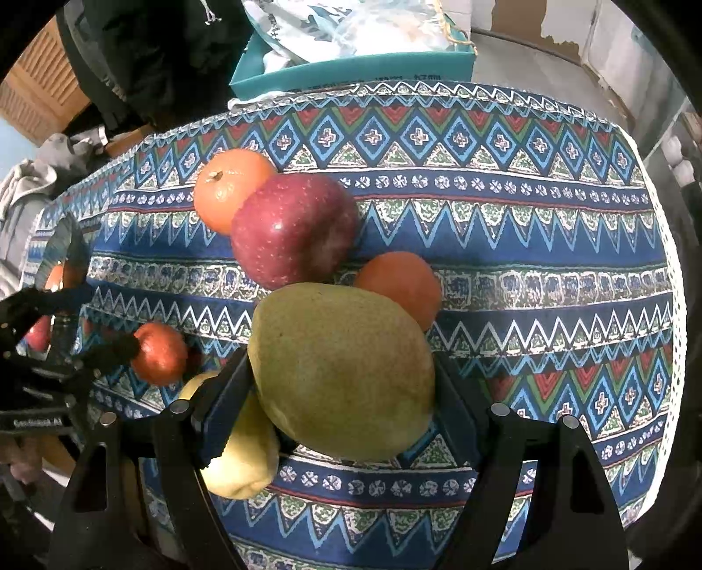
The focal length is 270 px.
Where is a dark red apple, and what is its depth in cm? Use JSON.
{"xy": [296, 228], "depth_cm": 12.7}
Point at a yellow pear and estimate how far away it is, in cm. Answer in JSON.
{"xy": [342, 365], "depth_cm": 8.4}
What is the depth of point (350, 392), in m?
0.08
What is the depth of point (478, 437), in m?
0.06
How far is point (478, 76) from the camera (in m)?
0.31
